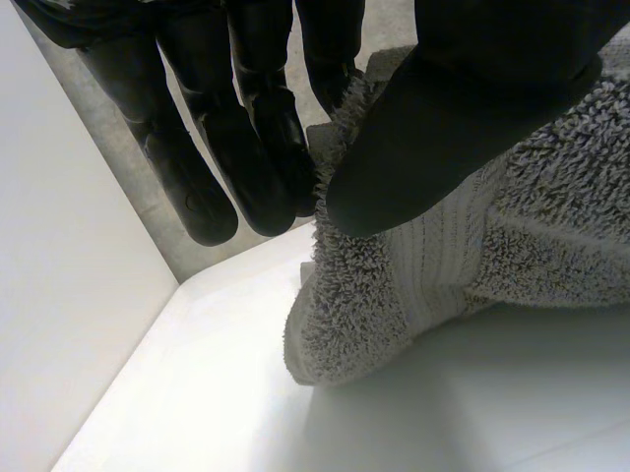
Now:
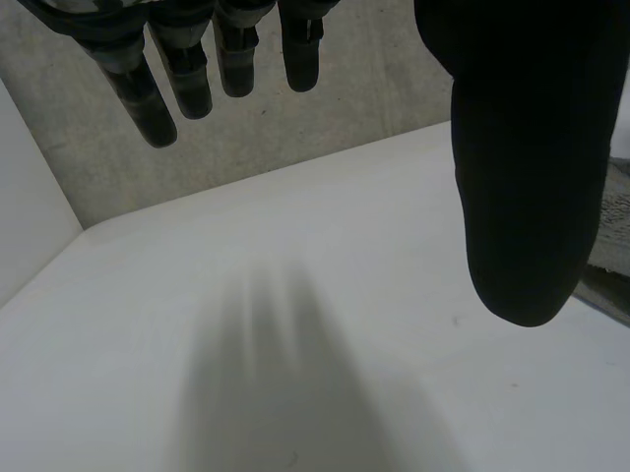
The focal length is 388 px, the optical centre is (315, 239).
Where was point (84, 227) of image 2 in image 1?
[179, 282]
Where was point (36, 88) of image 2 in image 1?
[131, 158]
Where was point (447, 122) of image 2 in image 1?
hidden
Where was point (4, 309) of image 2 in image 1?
[125, 369]
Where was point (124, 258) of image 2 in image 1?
[226, 308]
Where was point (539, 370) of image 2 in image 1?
out of view
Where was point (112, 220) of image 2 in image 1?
[204, 272]
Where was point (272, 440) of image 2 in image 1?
out of view
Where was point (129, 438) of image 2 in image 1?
out of view
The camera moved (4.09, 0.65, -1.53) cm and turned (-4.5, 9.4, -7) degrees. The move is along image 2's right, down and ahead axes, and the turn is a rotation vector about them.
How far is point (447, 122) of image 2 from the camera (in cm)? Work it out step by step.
Match in image 1: hidden, so can't triangulate
Depth by eye ≈ 70.3 cm
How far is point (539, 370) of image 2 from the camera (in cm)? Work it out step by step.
Match in image 1: out of view, so can't triangulate
Depth by eye ≈ 17.8 cm
